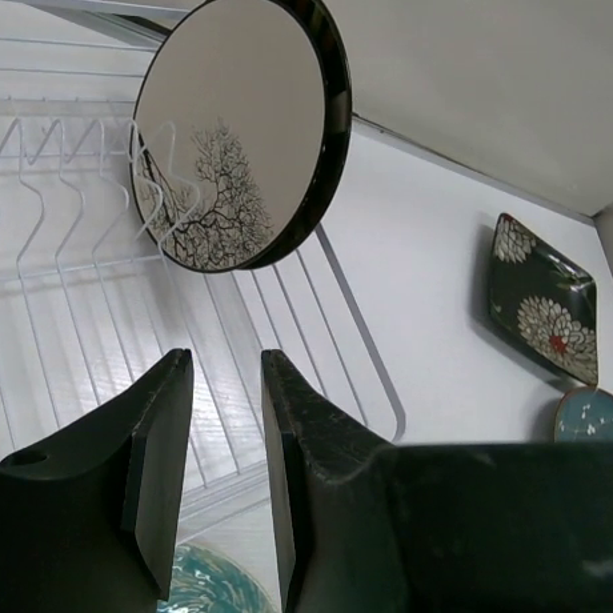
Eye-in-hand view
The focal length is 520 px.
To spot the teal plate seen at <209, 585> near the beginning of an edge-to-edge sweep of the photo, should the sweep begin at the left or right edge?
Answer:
left
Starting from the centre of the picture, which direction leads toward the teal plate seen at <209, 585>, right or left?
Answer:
left
